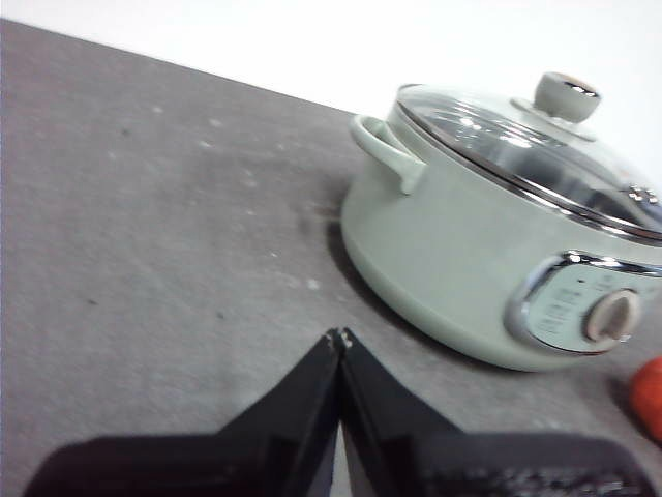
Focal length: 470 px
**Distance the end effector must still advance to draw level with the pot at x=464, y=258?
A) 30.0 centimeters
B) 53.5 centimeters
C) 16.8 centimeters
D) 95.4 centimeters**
C) 16.8 centimeters

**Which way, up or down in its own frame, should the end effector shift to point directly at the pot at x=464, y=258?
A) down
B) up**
A) down

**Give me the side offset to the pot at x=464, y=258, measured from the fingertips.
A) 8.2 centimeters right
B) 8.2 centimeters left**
A) 8.2 centimeters right

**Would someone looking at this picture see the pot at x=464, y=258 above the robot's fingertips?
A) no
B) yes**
B) yes

